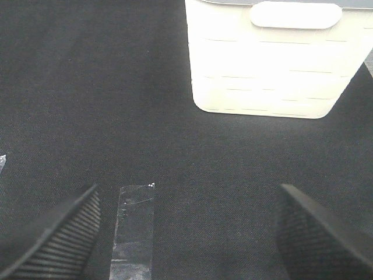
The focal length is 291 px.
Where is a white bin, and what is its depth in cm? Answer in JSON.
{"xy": [268, 70], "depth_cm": 35.5}
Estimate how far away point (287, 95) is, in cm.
38.9
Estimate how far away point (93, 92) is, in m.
0.46
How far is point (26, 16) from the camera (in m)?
0.57
